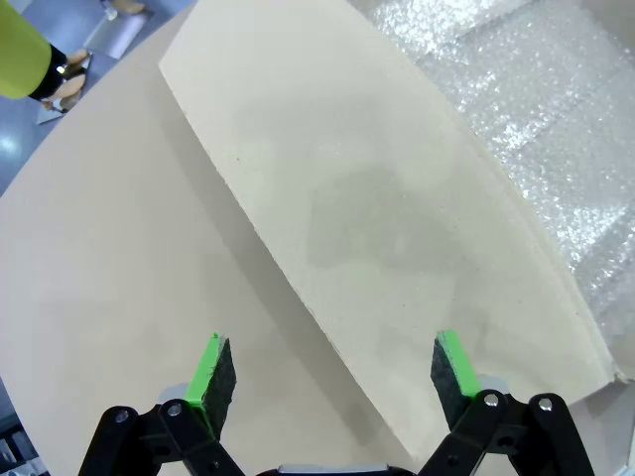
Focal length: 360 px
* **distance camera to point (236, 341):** 24.9 centimetres
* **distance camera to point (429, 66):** 23.5 centimetres
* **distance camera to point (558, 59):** 22.1 centimetres
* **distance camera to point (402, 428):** 18.9 centimetres
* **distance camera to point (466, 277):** 15.4 centimetres
